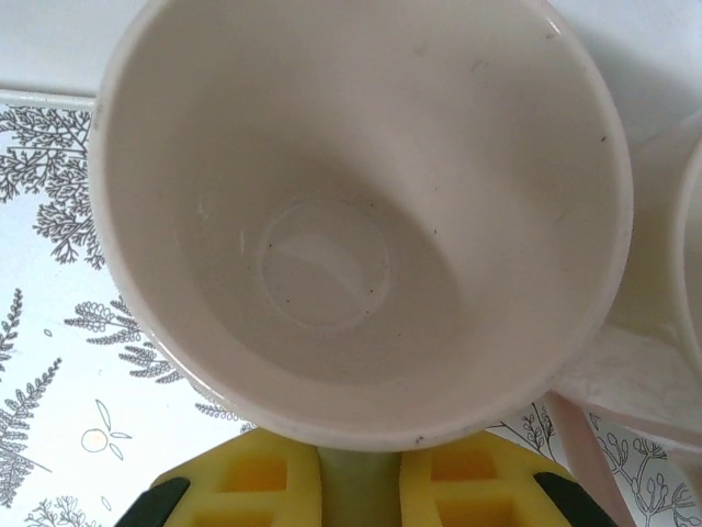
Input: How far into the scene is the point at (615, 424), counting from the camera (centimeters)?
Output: 17.4
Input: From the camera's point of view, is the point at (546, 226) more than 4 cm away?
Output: yes
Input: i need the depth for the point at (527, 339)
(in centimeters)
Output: 7.0
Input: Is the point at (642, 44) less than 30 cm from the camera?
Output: yes
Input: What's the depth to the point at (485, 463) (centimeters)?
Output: 6.6
